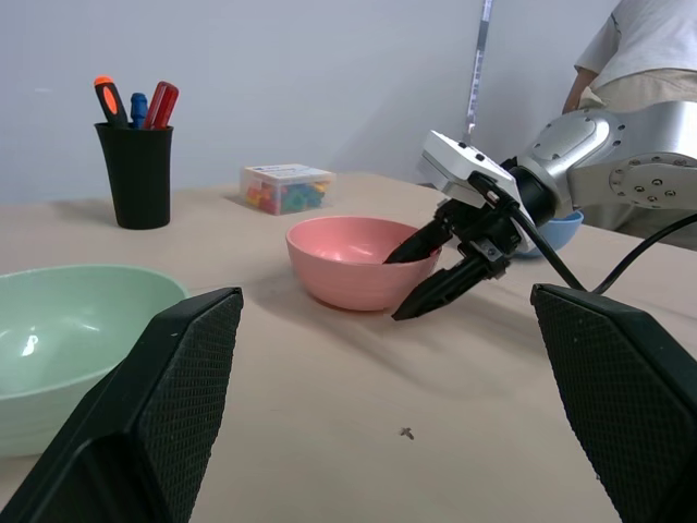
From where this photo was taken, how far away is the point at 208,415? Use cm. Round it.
8
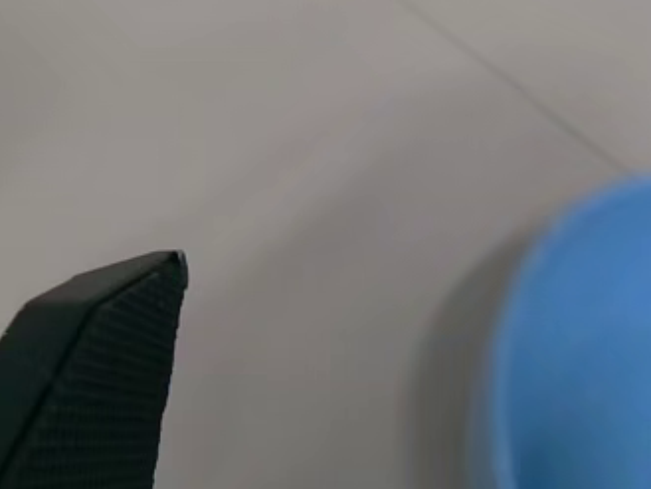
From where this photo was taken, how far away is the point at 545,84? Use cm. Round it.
28
